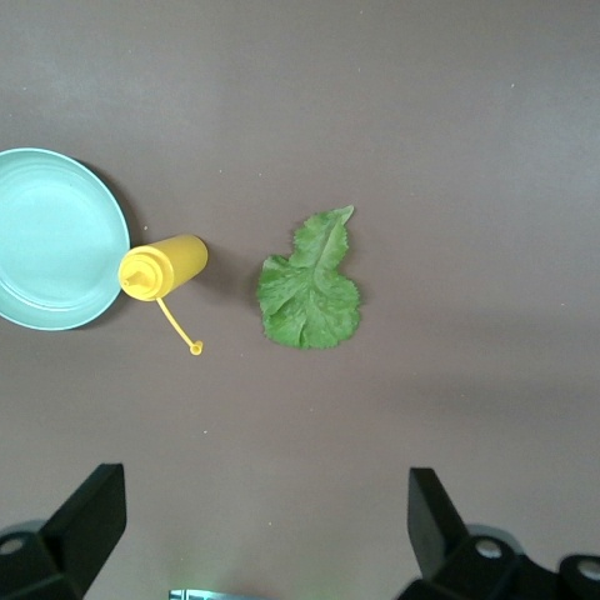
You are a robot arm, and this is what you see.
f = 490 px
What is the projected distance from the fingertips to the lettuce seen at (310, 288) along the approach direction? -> About 38.4 cm.
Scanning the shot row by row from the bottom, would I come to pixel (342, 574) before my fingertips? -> Yes.
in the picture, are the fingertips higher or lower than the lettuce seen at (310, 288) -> Lower.
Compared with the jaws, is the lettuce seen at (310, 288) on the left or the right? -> Right.
